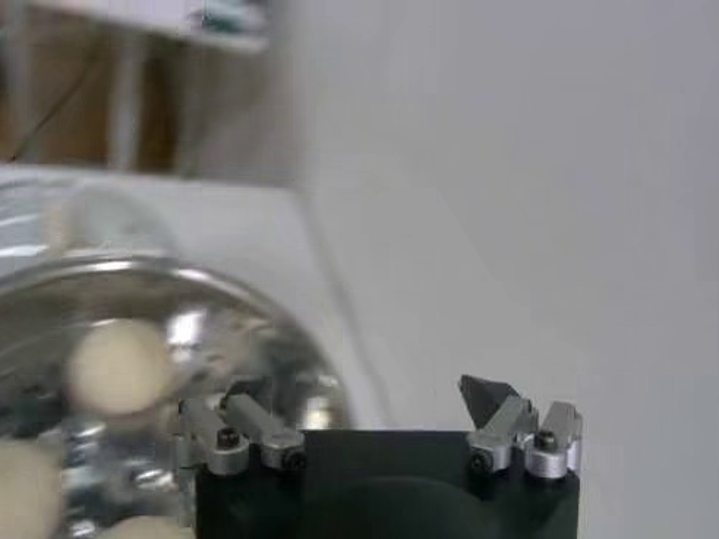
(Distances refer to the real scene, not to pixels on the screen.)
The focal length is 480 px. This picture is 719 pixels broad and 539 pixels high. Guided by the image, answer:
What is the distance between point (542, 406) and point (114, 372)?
358mm

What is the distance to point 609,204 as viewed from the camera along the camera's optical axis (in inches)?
14.81

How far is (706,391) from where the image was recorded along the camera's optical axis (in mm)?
313

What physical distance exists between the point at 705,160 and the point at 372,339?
1.467 ft

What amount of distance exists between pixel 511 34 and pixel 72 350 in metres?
0.49

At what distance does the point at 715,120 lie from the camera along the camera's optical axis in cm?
31.3

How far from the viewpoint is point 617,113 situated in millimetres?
370

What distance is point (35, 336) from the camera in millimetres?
364

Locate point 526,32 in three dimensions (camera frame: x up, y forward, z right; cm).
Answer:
(22.0, 44.9, 15.5)

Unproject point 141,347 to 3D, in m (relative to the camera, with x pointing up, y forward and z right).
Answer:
(-0.061, 0.367, -0.170)

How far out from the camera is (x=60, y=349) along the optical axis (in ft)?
1.23

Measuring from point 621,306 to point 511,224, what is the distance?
0.13 meters

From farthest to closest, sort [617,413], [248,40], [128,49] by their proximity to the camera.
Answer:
[128,49] > [248,40] > [617,413]

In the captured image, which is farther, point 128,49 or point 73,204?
point 128,49

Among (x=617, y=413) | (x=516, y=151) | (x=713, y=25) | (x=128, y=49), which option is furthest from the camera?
(x=128, y=49)

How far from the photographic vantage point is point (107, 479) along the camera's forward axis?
1.091ft

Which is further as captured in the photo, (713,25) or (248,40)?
(248,40)

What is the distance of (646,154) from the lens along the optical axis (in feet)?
1.15

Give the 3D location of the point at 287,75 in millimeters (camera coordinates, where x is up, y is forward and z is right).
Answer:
(390, 963, -145)

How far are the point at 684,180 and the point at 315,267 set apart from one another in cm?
53.4

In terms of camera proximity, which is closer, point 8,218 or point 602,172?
point 602,172

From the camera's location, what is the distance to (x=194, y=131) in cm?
165.5

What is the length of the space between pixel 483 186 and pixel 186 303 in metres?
0.32
